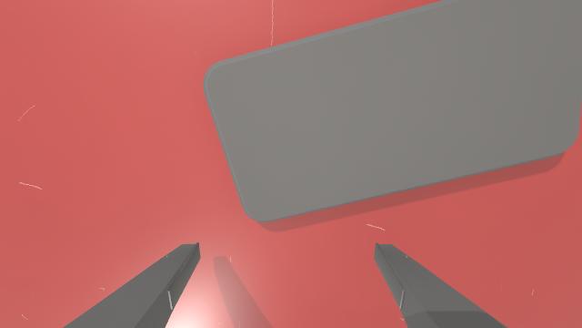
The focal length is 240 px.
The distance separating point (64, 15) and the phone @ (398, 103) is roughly thirteen centimetres.
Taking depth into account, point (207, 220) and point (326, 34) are ten centimetres apart.
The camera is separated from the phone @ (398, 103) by nine centimetres.
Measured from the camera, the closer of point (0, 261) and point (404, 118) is point (404, 118).
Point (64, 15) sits nine centimetres from the camera.
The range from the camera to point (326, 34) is nine centimetres.
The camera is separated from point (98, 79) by ten centimetres.
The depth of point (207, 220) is twelve centimetres.
